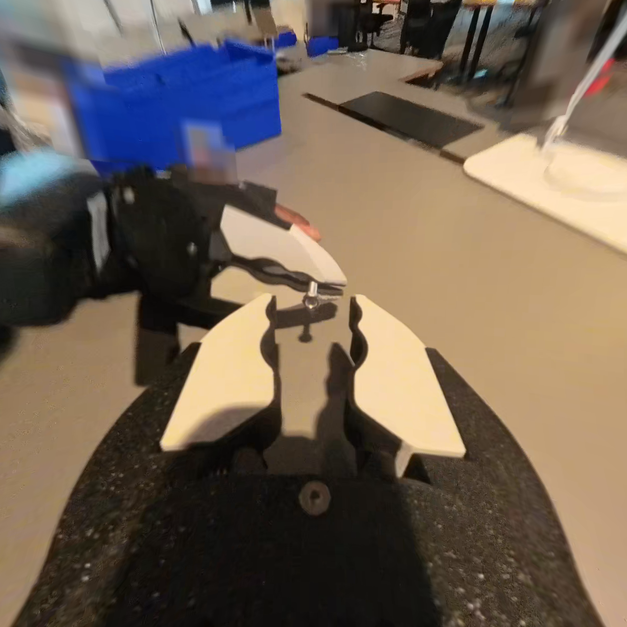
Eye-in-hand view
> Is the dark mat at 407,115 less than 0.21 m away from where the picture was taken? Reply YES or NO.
NO
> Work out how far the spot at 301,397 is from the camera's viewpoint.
about 18.6 cm
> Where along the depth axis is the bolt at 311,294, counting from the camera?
about 15.7 cm
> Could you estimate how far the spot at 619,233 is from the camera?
about 24.2 cm
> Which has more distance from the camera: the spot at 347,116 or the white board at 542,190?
the spot at 347,116
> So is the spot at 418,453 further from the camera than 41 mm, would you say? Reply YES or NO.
YES
